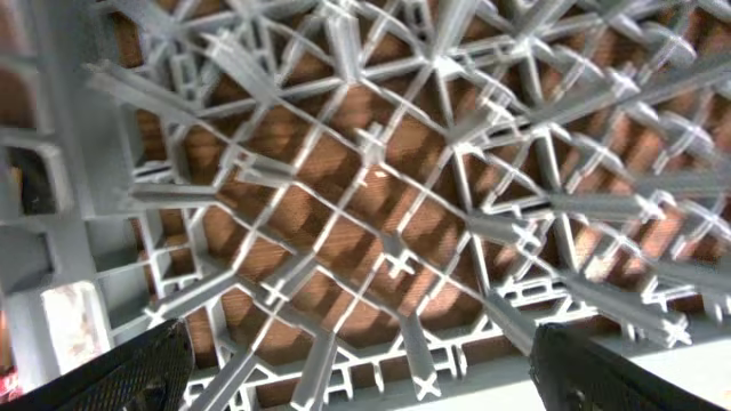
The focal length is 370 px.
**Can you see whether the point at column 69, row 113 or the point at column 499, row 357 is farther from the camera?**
The point at column 499, row 357.

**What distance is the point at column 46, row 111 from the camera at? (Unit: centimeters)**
About 18.0 cm.

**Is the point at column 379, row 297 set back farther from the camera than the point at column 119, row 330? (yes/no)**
Yes.

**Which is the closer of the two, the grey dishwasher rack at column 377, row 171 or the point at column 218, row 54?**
The point at column 218, row 54.

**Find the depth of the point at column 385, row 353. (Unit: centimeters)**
About 23.0 cm.

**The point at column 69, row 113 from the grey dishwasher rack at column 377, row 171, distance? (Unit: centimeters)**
About 17.3 cm.

